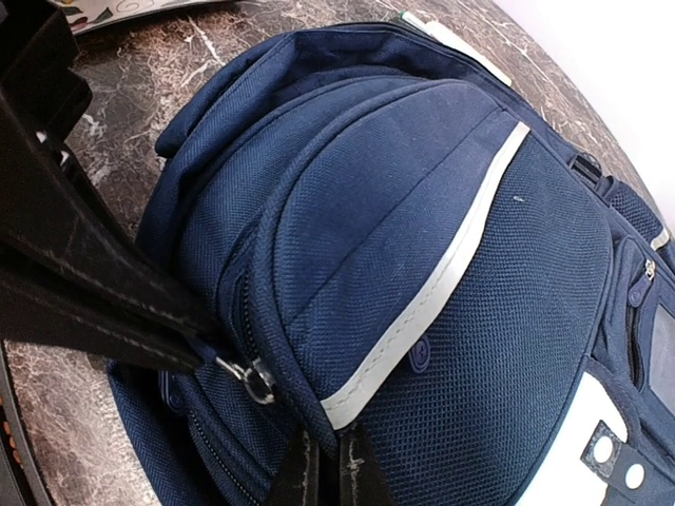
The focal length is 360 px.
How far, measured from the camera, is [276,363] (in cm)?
8.1

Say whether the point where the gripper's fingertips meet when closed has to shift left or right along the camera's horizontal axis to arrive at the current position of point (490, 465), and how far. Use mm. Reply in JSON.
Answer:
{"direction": "right", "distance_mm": 59}

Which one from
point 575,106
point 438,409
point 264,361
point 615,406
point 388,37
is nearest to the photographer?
point 264,361

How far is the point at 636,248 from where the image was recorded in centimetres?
19.1

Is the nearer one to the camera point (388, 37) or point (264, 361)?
point (264, 361)

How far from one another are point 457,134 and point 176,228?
0.12 meters

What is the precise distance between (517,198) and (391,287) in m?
0.11

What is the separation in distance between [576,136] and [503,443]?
40.6cm

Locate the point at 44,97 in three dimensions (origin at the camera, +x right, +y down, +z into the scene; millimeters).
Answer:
(-84, -47, 78)

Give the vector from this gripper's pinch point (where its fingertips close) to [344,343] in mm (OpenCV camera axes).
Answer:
(4, -30, -6)

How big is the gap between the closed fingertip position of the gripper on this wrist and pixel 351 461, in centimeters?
2.3

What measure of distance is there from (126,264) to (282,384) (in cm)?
4.5

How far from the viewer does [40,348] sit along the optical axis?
146mm

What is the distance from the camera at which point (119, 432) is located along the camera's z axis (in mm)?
143

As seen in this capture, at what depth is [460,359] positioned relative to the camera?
0.12m

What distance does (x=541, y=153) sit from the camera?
0.20 m

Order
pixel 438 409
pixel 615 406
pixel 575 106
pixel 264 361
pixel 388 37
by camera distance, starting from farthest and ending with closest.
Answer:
pixel 575 106
pixel 388 37
pixel 615 406
pixel 438 409
pixel 264 361

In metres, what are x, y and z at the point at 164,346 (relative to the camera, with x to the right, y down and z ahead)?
(-0.039, 0.022, 0.079)

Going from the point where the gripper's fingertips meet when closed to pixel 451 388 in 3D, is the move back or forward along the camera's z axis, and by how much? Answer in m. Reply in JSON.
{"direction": "forward", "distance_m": 0.021}

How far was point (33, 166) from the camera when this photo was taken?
0.165 ft

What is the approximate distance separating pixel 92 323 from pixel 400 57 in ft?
0.70

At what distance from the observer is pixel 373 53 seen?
19.1 cm

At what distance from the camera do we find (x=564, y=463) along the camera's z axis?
121 millimetres

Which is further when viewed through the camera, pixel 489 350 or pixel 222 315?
pixel 489 350

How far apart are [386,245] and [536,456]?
0.361 ft

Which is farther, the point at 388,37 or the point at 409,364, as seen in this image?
the point at 388,37

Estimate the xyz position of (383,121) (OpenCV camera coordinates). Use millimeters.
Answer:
(21, -49, 127)
